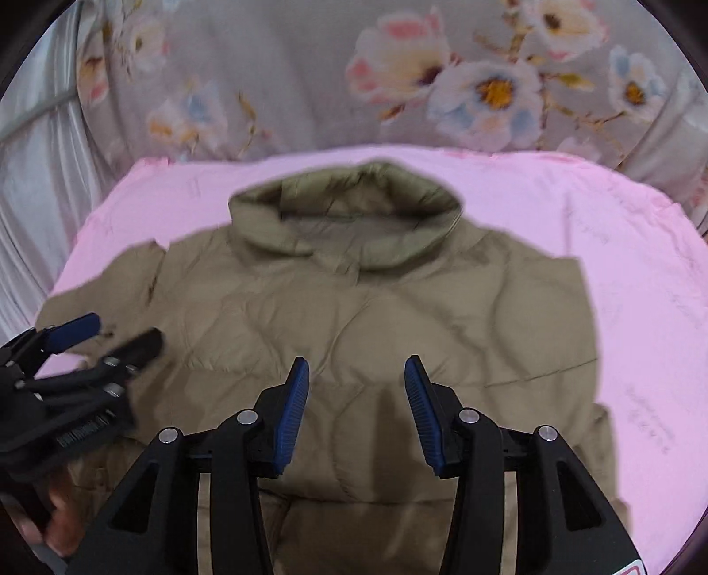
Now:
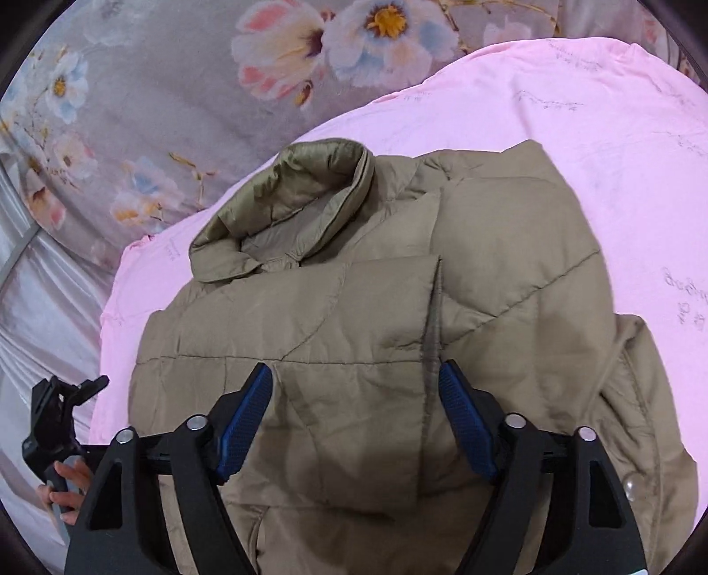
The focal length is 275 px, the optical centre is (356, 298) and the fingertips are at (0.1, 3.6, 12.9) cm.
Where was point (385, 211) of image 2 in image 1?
[447, 259]
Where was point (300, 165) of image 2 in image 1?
[387, 183]
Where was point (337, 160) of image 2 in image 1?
[431, 200]
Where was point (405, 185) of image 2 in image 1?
[470, 246]
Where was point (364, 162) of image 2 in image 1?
[458, 217]
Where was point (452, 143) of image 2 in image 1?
[508, 226]
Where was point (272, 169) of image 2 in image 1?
[357, 172]
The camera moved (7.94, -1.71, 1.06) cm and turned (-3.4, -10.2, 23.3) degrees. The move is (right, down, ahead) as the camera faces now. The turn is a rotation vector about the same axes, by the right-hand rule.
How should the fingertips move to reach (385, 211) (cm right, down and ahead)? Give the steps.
Match in image 1: (447, 259)
Lens distortion: small
Corrected for the turn = (447, 259) rotated by (3.4, 10.2, -23.3) degrees = (477, 193)
Parallax in x = 477 - 385 = 92 px
Pixels from centre = 477 - 356 = 121 px
Depth = (focal length * move right - pixels from centre * move ahead) / parallax = (275 * 7.94 - 121 * 1.06) / 92 = (2183.5 - 128.26) / 92 = 2055.24 / 92 = 22.3 cm
Right of the camera: about 2.4 cm
Down from the camera: about -7.4 cm
From the fingertips = (right, down, depth) - fingertips = (2.4, -7.4, 22.3) - (0.1, 3.6, 12.9) = (2.3, -11.0, 9.4) cm
Between the fingers? no
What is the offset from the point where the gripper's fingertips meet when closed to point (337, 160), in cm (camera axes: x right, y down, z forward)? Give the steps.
Match in image 1: (431, 200)
Lens distortion: small
Corrected for the turn = (431, 200) rotated by (3.4, 10.2, -23.3) degrees = (435, 142)
Parallax in x = 435 - 337 = 98 px
Pixels from centre = 435 - 356 = 79 px
Depth = (focal length * move right - pixels from centre * move ahead) / parallax = (275 * 7.94 - 79 * 1.06) / 98 = (2183.5 - 83.74) / 98 = 2099.76 / 98 = 21.4 cm
Right of the camera: about -1.6 cm
Down from the camera: about -11.8 cm
From the fingertips = (right, down, depth) - fingertips = (-1.6, -11.8, 21.4) - (0.1, 3.6, 12.9) = (-1.7, -15.4, 8.5) cm
Between the fingers? no
